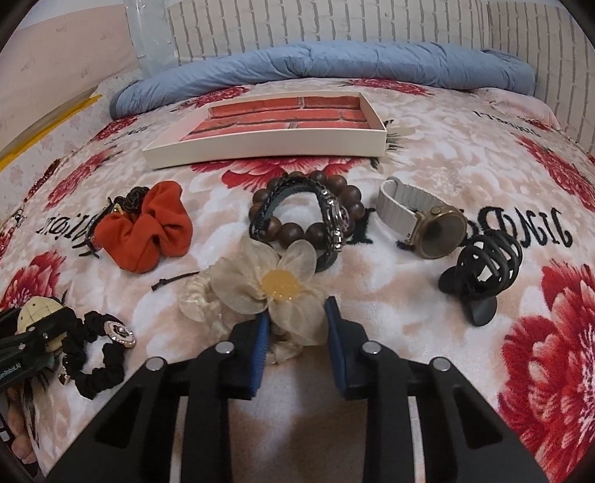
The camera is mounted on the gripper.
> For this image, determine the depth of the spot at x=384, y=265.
0.149 meters
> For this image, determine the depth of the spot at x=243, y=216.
0.198 meters
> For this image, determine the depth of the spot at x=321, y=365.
0.102 meters
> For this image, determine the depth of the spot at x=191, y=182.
0.257 meters
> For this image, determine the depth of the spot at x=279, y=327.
0.102 meters
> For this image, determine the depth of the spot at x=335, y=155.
0.263 meters
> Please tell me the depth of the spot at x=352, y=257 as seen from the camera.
0.155 meters
